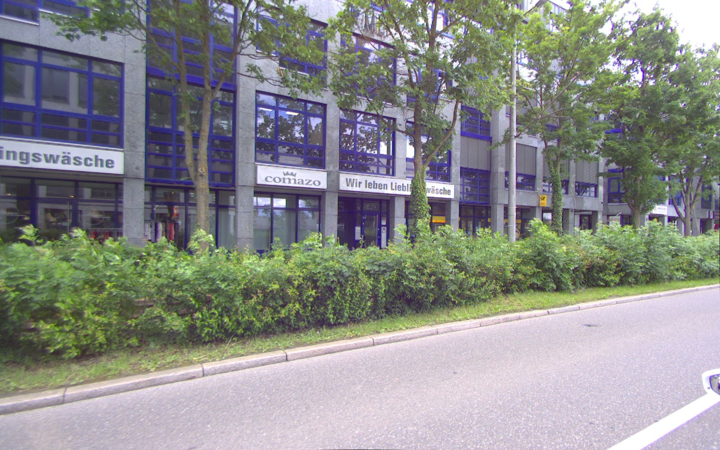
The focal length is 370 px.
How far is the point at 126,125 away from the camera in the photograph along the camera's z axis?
12431mm

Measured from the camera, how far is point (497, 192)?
72.5ft

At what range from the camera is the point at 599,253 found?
971 cm

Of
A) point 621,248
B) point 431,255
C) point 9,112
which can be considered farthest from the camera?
point 9,112

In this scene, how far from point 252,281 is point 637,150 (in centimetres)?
2234

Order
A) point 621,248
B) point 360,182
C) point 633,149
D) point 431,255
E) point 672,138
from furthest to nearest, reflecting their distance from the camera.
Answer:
1. point 672,138
2. point 633,149
3. point 360,182
4. point 621,248
5. point 431,255

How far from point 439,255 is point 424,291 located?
67cm

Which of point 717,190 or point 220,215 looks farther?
point 717,190

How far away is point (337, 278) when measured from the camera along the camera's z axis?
5.46 metres

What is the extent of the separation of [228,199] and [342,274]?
13150 mm

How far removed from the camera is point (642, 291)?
9235mm

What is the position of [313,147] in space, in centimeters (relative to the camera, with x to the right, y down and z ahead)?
(-214, -334, 1614)

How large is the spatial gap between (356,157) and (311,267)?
12398mm

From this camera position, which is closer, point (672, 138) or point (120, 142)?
point (120, 142)

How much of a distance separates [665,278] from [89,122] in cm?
1893

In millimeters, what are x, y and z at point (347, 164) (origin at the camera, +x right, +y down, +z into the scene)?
(-683, -2808, 17024)

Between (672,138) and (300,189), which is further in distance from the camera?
(672,138)

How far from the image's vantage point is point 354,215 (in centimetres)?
2430

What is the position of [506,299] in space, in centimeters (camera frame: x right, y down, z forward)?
(283, 136, 725)

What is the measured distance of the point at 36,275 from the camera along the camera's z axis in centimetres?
384

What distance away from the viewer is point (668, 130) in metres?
21.3

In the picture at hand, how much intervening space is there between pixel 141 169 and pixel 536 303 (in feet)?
43.2

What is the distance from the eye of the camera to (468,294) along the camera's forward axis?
7.15 m
